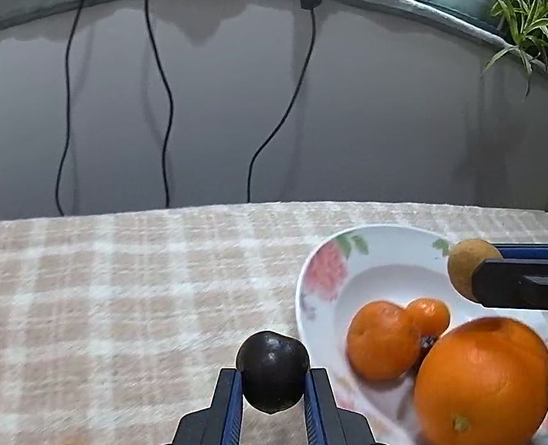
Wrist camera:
Report the point-to-point distance between the tabletop at (128,264) and the surface at (115,299). Give it in cm. Roughly is fine.
Answer:
3 centimetres
As seen in the photo, which lies farther from the camera: the floral plate at (333,264) or the dark plum at (272,371)?
Answer:
The floral plate
Can you tell if the surface at (283,91) is closer to the camera than the tabletop at (128,264)?
Answer:
No
Measure the dark plum at (272,371) to the floral plate at (333,264), straight line. Give it in cm. Roughly is fine.
Answer:
12 centimetres
When you look at this photo, can you tell me which of the two, the surface at (135,285) or the surface at (477,105), is positioned farther away from the camera that took it?
Answer:
The surface at (477,105)
Do you think the surface at (231,254) or the surface at (115,299) is closer to the camera?
Answer:
The surface at (115,299)
